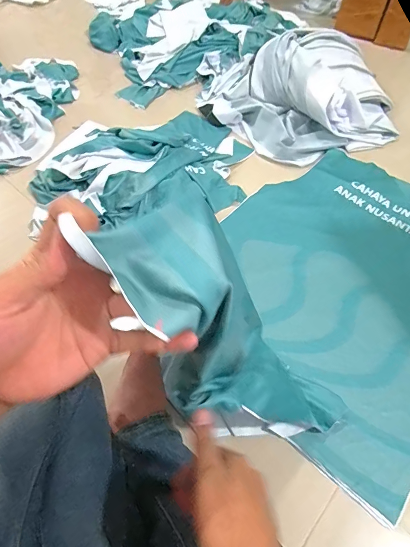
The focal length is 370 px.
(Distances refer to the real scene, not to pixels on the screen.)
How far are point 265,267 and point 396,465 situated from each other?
411 millimetres

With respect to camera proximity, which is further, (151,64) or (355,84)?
(151,64)

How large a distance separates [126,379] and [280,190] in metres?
0.591

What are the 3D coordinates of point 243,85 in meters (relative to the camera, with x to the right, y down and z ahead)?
(0.120, -0.585, 1.158)

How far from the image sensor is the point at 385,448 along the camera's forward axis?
586 mm

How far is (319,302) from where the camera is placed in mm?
756

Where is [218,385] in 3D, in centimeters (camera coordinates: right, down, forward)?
(1.5, 12.6, 41.8)

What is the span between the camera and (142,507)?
47.8 centimetres

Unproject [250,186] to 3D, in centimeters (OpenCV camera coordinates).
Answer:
(11.6, -22.2, 94.9)

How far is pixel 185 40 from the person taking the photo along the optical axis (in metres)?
1.203

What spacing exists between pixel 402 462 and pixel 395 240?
19.50 inches

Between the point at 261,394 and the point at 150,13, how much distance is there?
1331mm

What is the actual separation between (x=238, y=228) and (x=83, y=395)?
1.640 feet

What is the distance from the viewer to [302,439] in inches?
24.12

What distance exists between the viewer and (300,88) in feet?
3.399

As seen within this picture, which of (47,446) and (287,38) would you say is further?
(287,38)

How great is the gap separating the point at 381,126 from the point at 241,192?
1.588ft

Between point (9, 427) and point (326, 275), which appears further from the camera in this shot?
point (326, 275)

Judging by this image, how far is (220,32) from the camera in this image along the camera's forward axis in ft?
3.978

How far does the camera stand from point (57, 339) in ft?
0.857

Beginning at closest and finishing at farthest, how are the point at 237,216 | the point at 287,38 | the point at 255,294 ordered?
the point at 255,294 → the point at 237,216 → the point at 287,38

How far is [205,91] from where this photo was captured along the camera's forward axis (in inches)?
46.09

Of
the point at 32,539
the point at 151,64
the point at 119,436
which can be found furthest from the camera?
the point at 151,64
